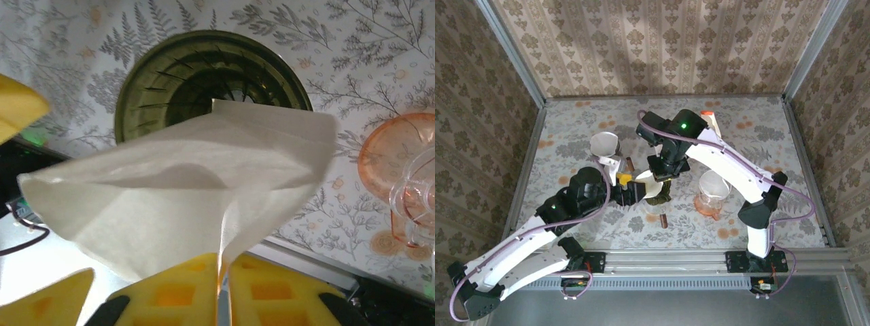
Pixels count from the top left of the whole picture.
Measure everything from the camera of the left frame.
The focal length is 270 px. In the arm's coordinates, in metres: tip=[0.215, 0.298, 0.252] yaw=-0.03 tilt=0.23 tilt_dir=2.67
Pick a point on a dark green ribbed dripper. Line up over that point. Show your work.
Dark green ribbed dripper: pixel (211, 75)
Where the gripper would land: (260, 125)
Offset right in the image ≈ -0.021 m
Offset up in the image ≈ 0.061 m
Image right, in the arm's axes = (cos(yaw), sin(yaw)) = (cos(-0.03), sin(-0.03)) = (1.000, -0.030)
Image up, in the arm's axes = (-sin(yaw), cos(yaw)) = (0.030, 1.000)
Move = offset right × image right + offset up × image up = -0.021 × (1.000, -0.030) + 0.061 × (0.030, 1.000) = (-0.019, 0.062) m
Target = tip + move = (0.215, 0.298) + (-0.019, 0.062) = (0.196, 0.360) m
Distance to move = √((-0.019)² + 0.062²) = 0.065 m
Lined up before moving (within 0.02 m)? 0.065 ≥ 0.02, so no
